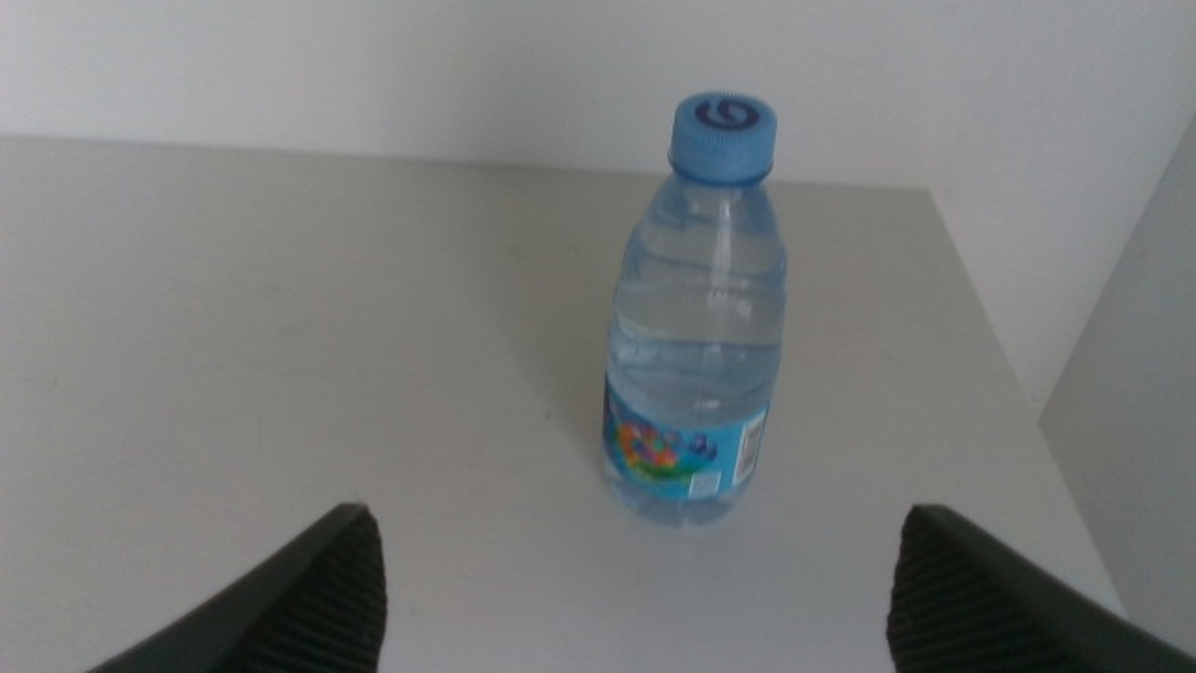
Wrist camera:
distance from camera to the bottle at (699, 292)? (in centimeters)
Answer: 27.5
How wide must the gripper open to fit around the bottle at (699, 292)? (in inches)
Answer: 2.3
